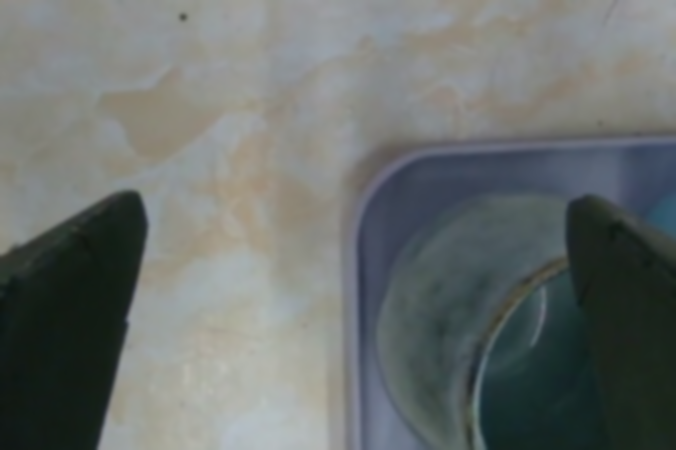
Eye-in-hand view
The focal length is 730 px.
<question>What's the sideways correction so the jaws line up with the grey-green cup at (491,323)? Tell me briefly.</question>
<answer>Around 36 millimetres to the right.</answer>
